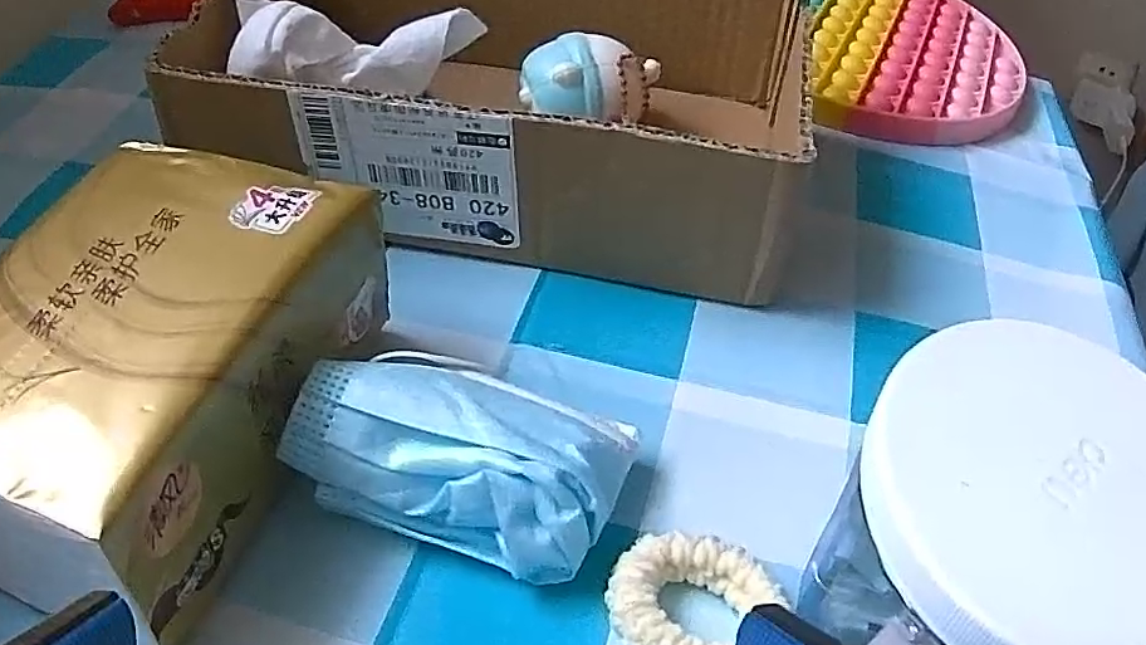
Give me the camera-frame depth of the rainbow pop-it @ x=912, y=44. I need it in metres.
0.414 m.

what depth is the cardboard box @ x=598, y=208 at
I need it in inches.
11.4 in from the camera.

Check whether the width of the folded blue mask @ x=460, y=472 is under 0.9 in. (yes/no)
no

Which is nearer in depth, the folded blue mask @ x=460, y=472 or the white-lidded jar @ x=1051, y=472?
The white-lidded jar is closer to the camera.

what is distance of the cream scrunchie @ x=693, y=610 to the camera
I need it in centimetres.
Close to 22.6 cm.

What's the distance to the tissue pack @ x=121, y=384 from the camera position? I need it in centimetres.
It's 20.6 cm away.

